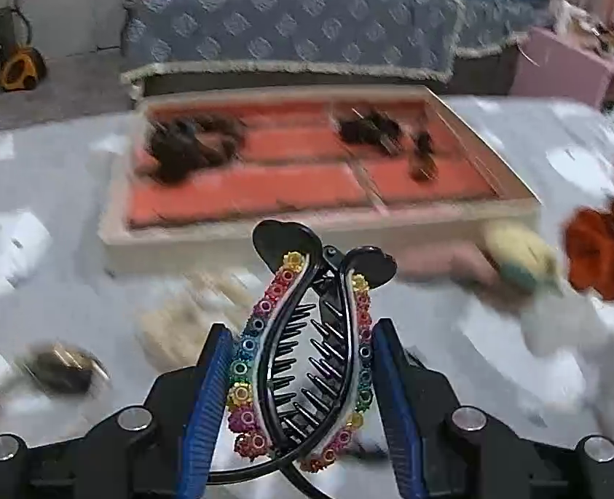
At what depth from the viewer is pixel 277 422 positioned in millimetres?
106

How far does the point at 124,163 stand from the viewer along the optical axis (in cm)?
35.6

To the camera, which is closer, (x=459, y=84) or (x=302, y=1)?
(x=302, y=1)

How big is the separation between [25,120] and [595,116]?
8.650 ft

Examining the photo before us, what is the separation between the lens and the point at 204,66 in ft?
4.80

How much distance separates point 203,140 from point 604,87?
171.4 centimetres

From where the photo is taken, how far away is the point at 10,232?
0.31 metres

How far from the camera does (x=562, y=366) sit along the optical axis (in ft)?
0.82

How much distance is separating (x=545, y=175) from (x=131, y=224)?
0.40 metres

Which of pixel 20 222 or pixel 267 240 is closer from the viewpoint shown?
pixel 267 240

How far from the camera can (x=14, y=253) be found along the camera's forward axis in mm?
299

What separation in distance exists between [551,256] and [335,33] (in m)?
1.49

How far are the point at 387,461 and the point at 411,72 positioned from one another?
176.2 centimetres

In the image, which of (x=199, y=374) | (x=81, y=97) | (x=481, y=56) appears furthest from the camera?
(x=81, y=97)

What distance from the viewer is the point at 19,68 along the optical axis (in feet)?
8.09

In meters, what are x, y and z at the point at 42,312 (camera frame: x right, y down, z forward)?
(-0.176, 0.045, 0.262)

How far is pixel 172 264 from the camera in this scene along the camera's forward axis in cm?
29.3

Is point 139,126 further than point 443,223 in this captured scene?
Yes

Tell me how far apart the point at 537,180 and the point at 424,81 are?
5.020 feet

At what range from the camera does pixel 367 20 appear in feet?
5.02

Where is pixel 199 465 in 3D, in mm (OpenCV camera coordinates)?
(-19, 39, 73)

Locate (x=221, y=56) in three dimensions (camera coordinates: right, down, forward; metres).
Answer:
(-0.302, -0.677, 1.464)

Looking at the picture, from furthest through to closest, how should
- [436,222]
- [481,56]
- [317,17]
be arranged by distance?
[481,56], [317,17], [436,222]
